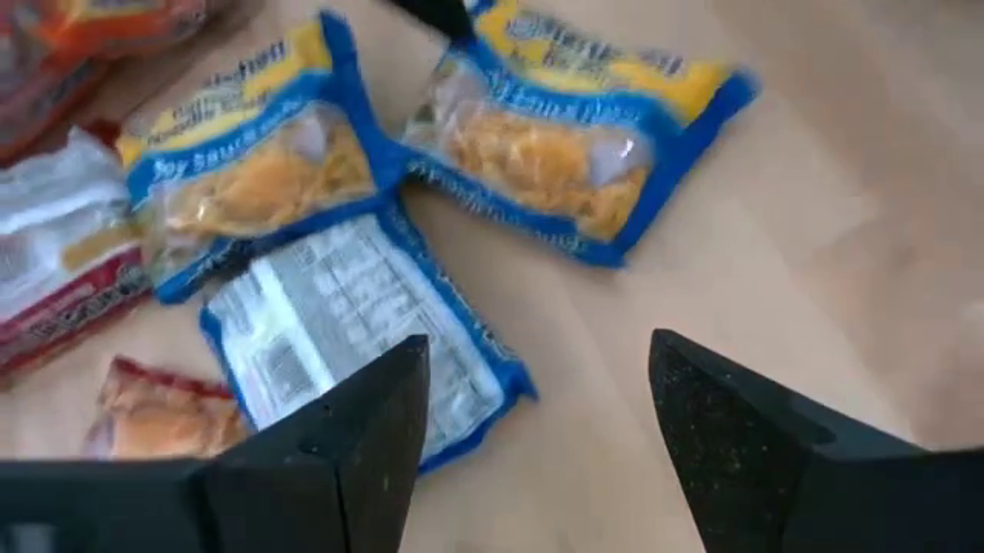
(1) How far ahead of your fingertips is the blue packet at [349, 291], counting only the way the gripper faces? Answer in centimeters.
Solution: Approx. 10.2 cm.
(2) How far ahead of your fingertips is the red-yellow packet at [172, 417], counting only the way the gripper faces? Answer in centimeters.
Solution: Approx. 9.2 cm.
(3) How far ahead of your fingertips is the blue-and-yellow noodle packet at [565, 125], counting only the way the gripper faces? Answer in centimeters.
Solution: Approx. 13.2 cm.
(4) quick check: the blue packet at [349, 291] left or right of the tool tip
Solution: Left.
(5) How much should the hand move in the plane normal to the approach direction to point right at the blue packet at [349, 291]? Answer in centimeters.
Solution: Left 7.1 cm, down 2.4 cm.
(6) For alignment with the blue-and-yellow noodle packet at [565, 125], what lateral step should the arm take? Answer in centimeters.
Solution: Right 2.1 cm.
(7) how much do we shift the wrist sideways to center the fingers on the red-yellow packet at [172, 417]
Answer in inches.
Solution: Left 6.1 in.
